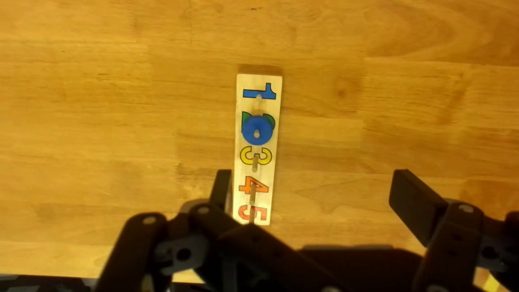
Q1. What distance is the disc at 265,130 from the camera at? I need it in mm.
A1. 360mm

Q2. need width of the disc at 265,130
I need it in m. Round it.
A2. 0.04m

